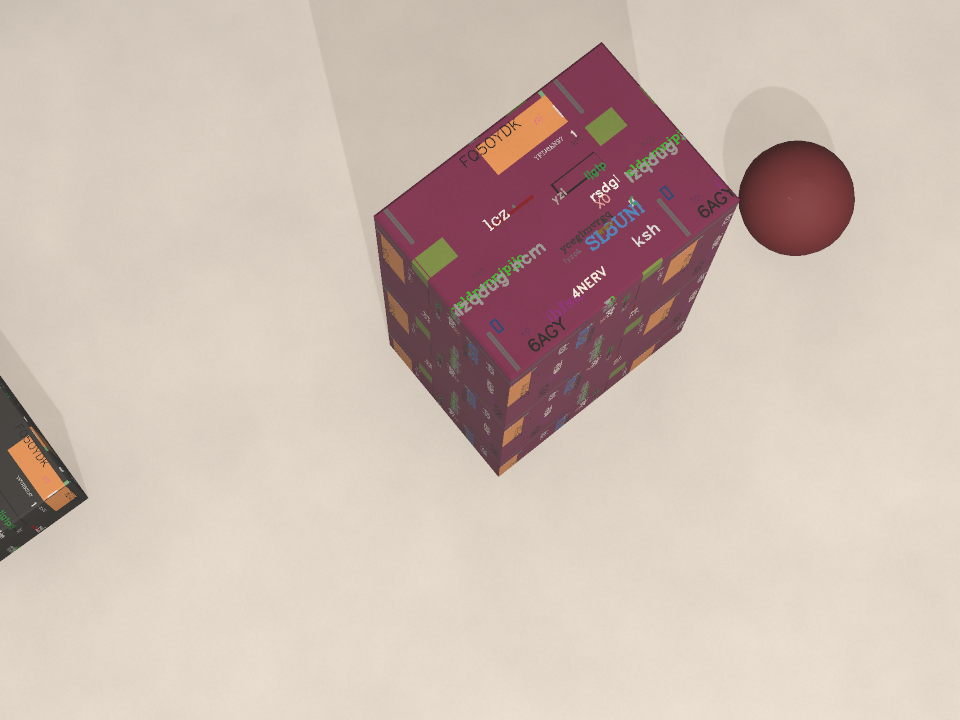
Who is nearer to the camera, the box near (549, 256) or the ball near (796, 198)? The box is closest.
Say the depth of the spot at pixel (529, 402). Estimated at 650mm.
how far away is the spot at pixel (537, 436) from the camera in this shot Somewhere near 728mm.
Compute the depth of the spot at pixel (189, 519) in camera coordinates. The depth is 742mm.
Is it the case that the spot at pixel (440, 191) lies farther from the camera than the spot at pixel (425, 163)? Nope
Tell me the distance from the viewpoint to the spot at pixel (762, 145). Close to 779mm.
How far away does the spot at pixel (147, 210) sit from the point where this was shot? It's about 770mm away.
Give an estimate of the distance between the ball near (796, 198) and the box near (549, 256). They're about 164mm apart.
